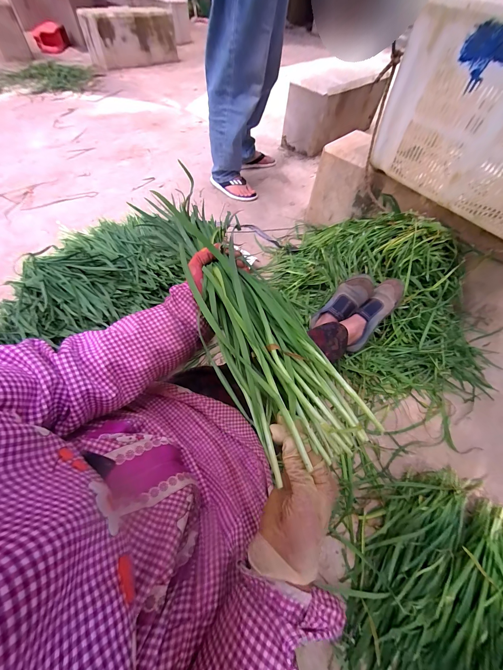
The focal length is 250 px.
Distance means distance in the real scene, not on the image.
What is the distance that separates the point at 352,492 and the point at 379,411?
0.225 metres

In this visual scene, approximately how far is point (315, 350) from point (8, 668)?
0.289 metres

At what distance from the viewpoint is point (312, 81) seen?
1.230 meters

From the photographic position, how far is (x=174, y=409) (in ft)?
1.409

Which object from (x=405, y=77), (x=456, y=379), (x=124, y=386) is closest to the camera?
(x=124, y=386)

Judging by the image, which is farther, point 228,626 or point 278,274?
point 278,274

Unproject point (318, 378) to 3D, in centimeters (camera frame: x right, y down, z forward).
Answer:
(7.6, 5.0, 29.2)

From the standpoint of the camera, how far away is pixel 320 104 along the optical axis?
1.235 metres

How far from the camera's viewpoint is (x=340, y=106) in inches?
51.86

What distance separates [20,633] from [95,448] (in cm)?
19.6

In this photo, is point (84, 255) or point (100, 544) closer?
point (100, 544)

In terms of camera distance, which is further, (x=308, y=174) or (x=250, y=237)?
(x=308, y=174)

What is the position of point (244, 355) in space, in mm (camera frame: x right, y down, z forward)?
(-8, 24, 299)

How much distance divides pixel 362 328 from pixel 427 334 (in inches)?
8.22

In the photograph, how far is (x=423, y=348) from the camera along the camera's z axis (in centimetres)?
74.0

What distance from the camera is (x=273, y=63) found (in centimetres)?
94.2

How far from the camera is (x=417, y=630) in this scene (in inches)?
18.09

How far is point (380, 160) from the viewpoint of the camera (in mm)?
788

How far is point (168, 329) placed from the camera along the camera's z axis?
361mm

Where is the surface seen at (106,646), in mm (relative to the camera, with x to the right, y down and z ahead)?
(-93, 199, 163)

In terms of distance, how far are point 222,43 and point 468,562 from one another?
149.8 cm

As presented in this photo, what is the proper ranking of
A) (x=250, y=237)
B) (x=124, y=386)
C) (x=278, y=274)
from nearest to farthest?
(x=124, y=386) < (x=278, y=274) < (x=250, y=237)

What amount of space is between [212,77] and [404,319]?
1.052 meters
